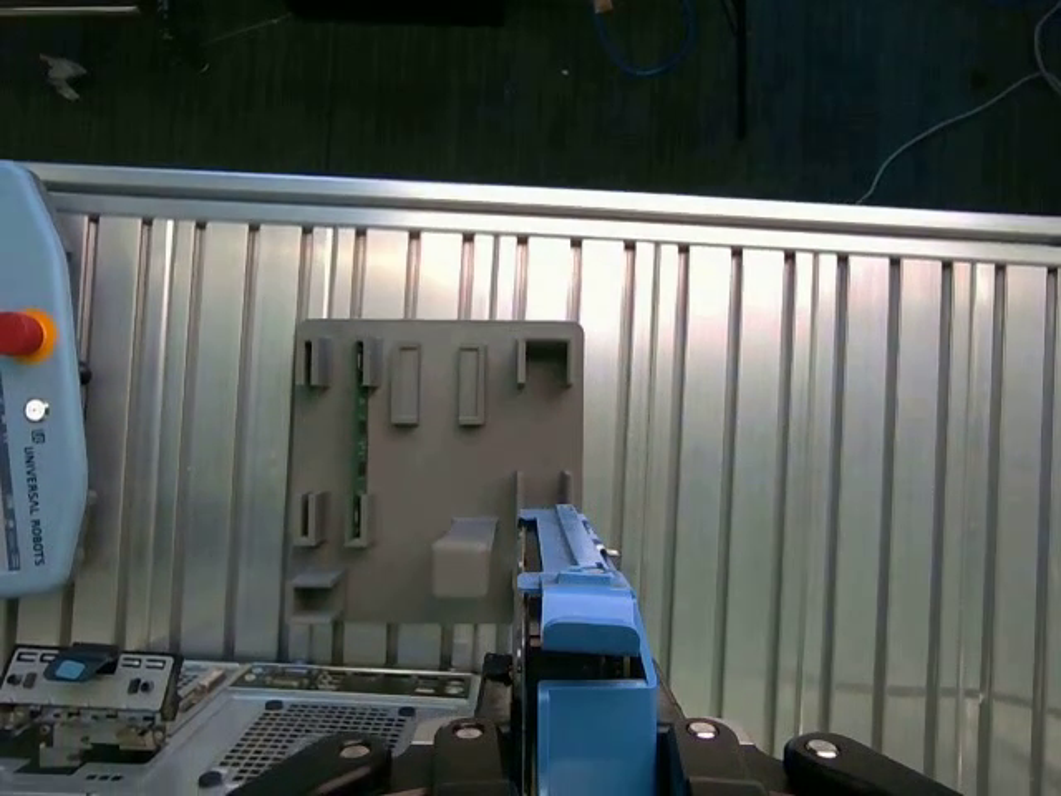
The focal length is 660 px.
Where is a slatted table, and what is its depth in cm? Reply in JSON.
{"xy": [829, 466], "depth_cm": 48.2}
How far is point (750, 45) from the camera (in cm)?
132.4
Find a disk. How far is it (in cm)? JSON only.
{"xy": [572, 581], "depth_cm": 13.0}
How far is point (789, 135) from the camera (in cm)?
131.8
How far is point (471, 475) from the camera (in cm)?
46.6
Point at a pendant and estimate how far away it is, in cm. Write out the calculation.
Location: (25, 450)
Edges: (44, 196), (44, 591)
Size in the image = 591 − 196 = 395 px
Real size ≈ 26.7 cm
Distance = focal length × real size / size in the image = 660 × 26.7 / 395 = 44.6 cm
